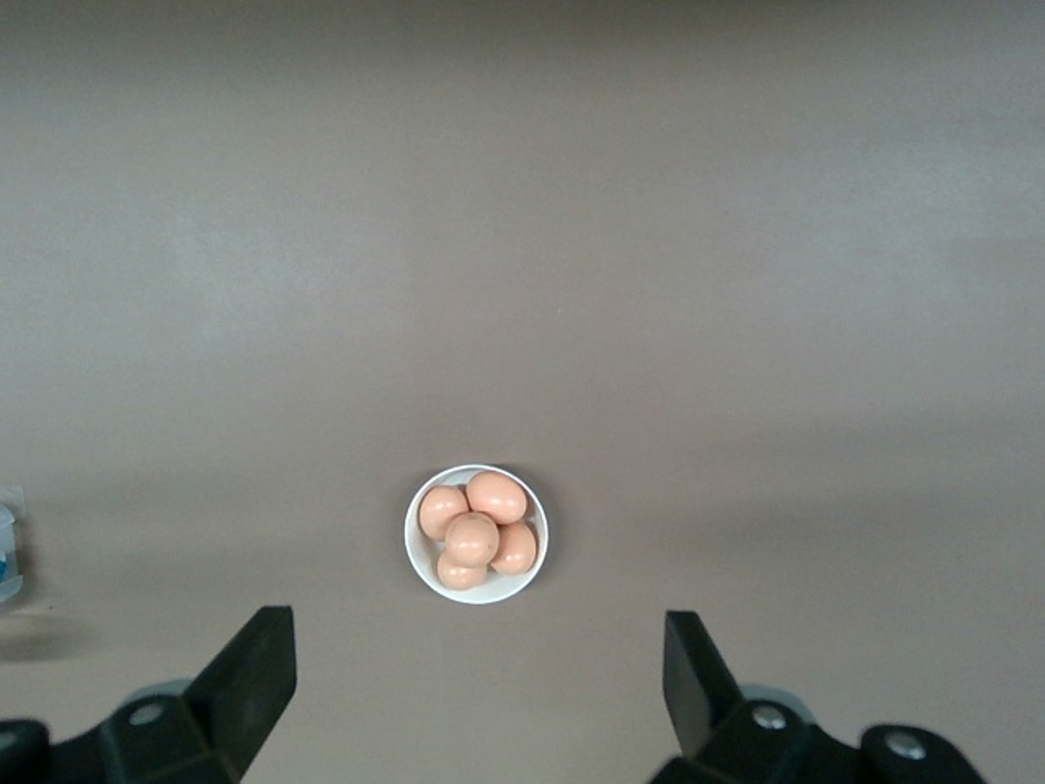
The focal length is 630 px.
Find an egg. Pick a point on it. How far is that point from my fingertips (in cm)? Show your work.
Where the fingertips would meet: pixel (485, 624), depth: about 16.4 cm
Egg: pixel (495, 494), depth: about 51.0 cm
Ahead = object depth - fingertip depth = 51.0 - 16.4 = 34.6 cm
Right of the fingertips: about -1.4 cm
Down from the fingertips: about 2.0 cm
Distance = sqrt(ahead^2 + right^2 + down^2) = sqrt(34.6^2 + (-1.4)^2 + 2.0^2) = 34.7 cm
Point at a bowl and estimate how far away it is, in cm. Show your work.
Pixel: (498, 587)
Edge pixels: (405, 534), (547, 534)
Span in the image = 547 - 405 = 142 px
Real span: about 12.0 cm
Depth = focal length * real span / span in the image = 630 * 12.0 / 142 = 53.2 cm
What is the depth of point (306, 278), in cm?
54.6
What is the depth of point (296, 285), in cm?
54.7
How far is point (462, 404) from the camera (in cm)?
55.5
